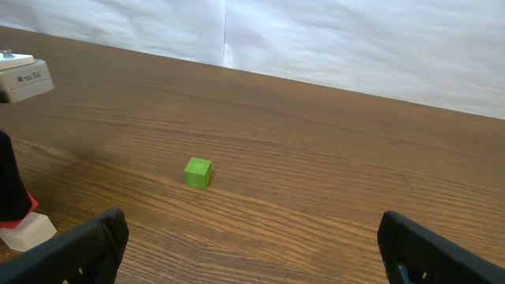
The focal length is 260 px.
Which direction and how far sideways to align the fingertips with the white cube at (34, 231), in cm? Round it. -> About 20cm left.
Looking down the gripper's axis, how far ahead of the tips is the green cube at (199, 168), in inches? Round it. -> The green cube at (199, 168) is 8in ahead.
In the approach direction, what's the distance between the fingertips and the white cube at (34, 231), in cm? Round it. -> About 9cm, forward only.
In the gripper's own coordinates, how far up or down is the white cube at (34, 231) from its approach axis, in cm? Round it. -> The gripper should go 11cm down.
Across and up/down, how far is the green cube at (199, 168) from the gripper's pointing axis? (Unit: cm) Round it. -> It's 7cm left and 10cm down.
